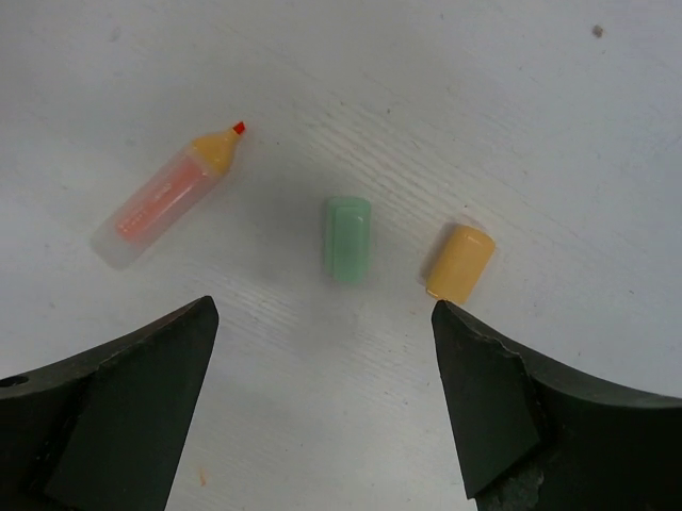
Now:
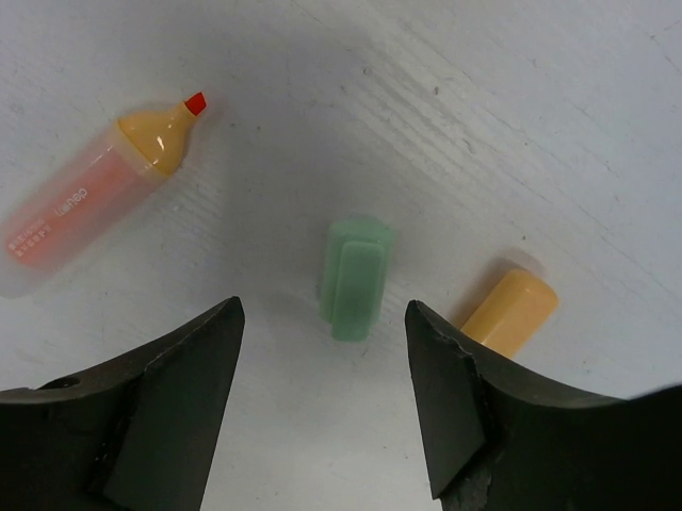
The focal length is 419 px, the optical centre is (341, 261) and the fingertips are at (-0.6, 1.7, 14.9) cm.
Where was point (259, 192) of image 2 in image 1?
[280, 184]
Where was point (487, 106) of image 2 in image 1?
[423, 118]
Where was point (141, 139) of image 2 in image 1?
[205, 150]
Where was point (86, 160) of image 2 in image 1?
[172, 166]
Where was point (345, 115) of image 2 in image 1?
[332, 131]
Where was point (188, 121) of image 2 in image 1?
[234, 138]
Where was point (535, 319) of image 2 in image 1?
[480, 261]
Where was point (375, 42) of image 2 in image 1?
[346, 85]
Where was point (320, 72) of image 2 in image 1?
[314, 106]
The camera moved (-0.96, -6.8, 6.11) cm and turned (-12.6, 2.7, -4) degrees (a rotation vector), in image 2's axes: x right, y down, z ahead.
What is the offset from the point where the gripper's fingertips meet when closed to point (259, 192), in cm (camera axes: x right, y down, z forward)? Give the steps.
Match in image 1: (280, 184)
Lens distortion: small
With the camera's turn undone = (280, 184) rotated by (12.6, -2.7, 4) degrees = (264, 77)
Shift in y = 77 - 192 = -115 px
Pixels from centre = 77 - 261 = -184 px
Depth = (focal length * move down - pixels from centre * move ahead) / shift = (419 * (-6.8) - (-184) * 6.11) / (-115) = (-2849.2 - (-1124.24)) / (-115) = -1724.96 / (-115) = 15.0 cm
Right of the camera = (x - centre x) * depth / focal length = (259 - 341) * 15.0 / 419 = -2.9 cm
Down from the camera = (y - centre y) * depth / focal length = (192 - 261) * 15.0 / 419 = -2.5 cm
Offset = (right, down, depth) - fingertips = (-2.9, -2.5, 15.0) - (-0.6, 1.7, 14.9) = (-2.3, -4.2, 0.1) cm
Would the fingertips close on that exact spot? no
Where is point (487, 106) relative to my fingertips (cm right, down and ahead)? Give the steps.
Match in image 1: (423, 118)
Lens distortion: small
With the camera's turn undone = (423, 118) rotated by (12.6, -2.7, 4) degrees = (424, 13)
Shift in y = 13 - 106 = -93 px
Pixels from centre = 13 - 261 = -248 px
Depth = (focal length * move down - pixels from centre * move ahead) / shift = (419 * (-6.8) - (-248) * 6.11) / (-93) = (-2849.2 - (-1515.28)) / (-93) = -1333.92 / (-93) = 14.3 cm
Right of the camera = (x - centre x) * depth / focal length = (487 - 341) * 14.3 / 419 = 5.0 cm
Down from the camera = (y - centre y) * depth / focal length = (106 - 261) * 14.3 / 419 = -5.3 cm
Offset = (right, down, depth) - fingertips = (5.0, -5.3, 14.3) - (-0.6, 1.7, 14.9) = (5.6, -7.0, -0.6) cm
Would the fingertips close on that exact spot? no
